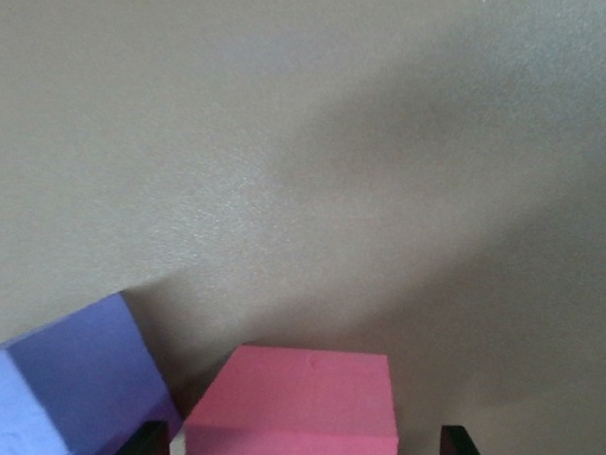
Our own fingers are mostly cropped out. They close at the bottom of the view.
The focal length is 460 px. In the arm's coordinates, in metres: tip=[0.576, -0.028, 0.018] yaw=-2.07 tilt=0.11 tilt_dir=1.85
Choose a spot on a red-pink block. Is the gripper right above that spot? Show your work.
Red-pink block: pixel (291, 441)
Going straight down, the gripper lands at: (305, 448)
Gap right in the picture: about 0.001 m
Gap up in the picture: about 0.022 m
Picture right, in the arm's axes = (cos(yaw), sin(yaw)) = (cos(-2.07), sin(-2.07)) = (-0.479, -0.878)
Picture up, in the arm's axes = (-sin(yaw), cos(yaw)) = (0.878, -0.479)
Move = gap right * picture right + gap up * picture up = 0.001 * (-0.479, -0.878) + 0.022 * (0.878, -0.479) = (0.019, -0.011) m
Goal = tip + move = (0.576, -0.028) + (0.019, -0.011) = (0.595, -0.039) m
Length of the move = sqrt(0.019^2 + (-0.011)^2) = 0.022 m
Lined up (within 0.02 m)? 0.022 >= 0.02, so no
